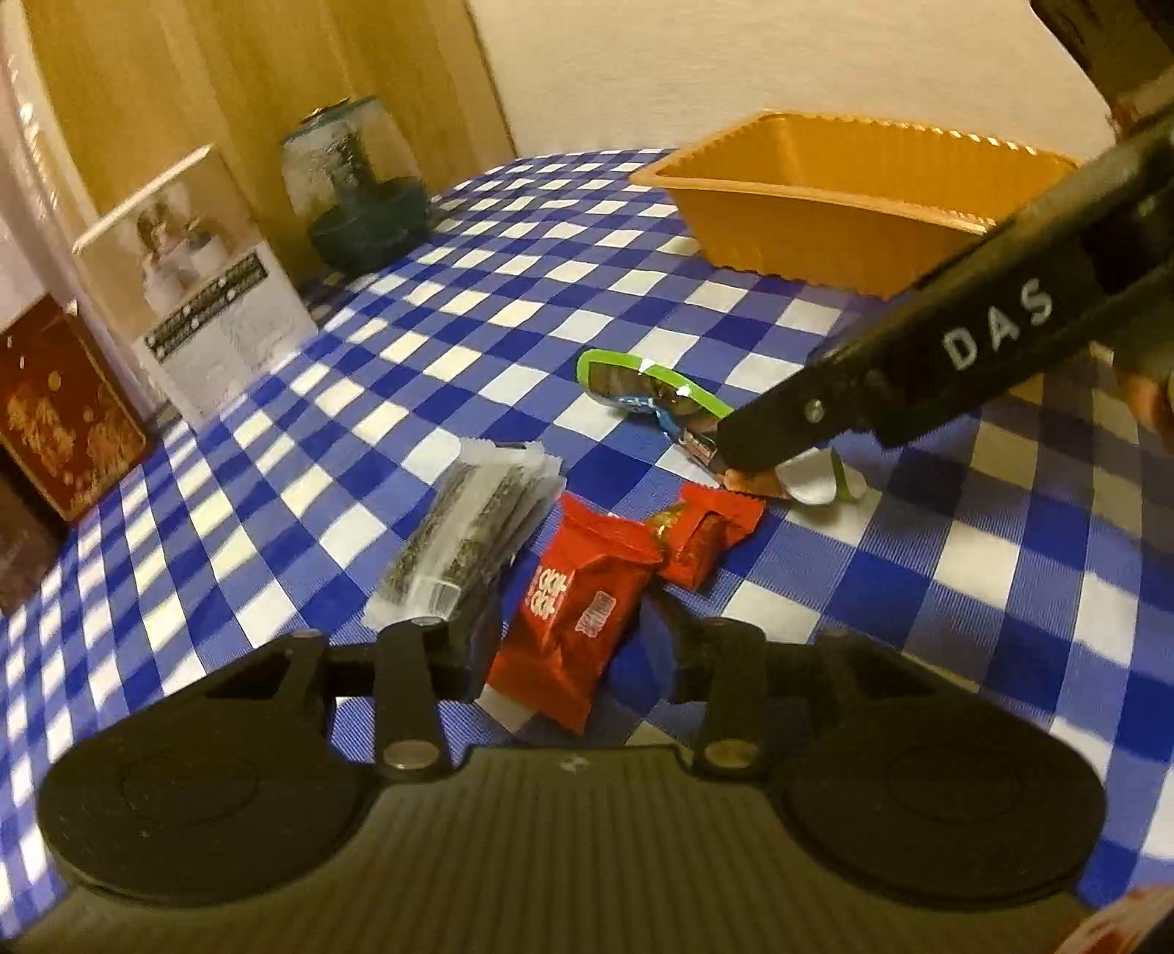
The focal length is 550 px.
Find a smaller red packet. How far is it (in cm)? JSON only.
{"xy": [706, 521], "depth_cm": 16.8}
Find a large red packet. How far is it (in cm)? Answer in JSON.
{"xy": [596, 564], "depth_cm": 14.9}
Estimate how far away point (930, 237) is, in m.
0.192
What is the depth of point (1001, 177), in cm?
26.0
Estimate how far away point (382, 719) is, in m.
0.067
